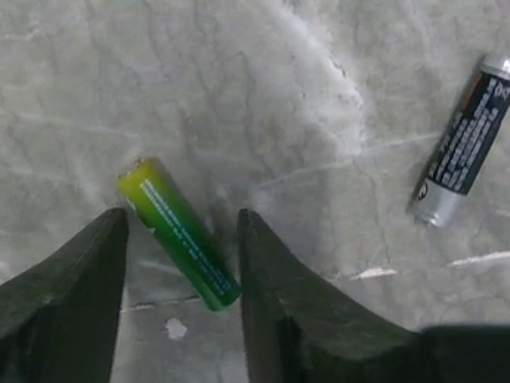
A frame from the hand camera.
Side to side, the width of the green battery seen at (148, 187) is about 0.5 in.
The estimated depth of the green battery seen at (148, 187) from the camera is 5.7 in.
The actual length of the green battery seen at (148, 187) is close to 1.8 in.
